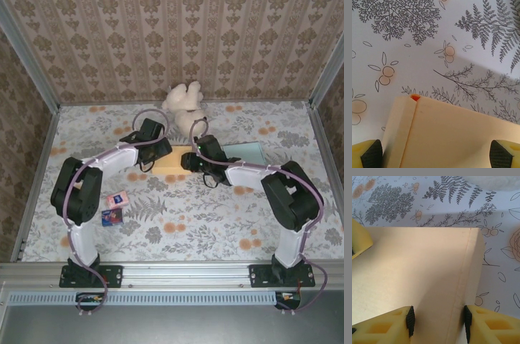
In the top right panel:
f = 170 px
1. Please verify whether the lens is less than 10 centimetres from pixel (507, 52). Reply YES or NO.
NO
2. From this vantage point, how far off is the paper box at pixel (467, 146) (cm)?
Maybe 9.9 centimetres.
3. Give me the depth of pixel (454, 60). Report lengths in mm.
Somewhere near 166 millimetres.
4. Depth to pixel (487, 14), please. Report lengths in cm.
I'd estimate 18.3 centimetres.
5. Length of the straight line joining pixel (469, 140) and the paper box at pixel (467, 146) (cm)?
I get 0.4 centimetres.
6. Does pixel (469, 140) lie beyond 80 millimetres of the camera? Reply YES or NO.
YES
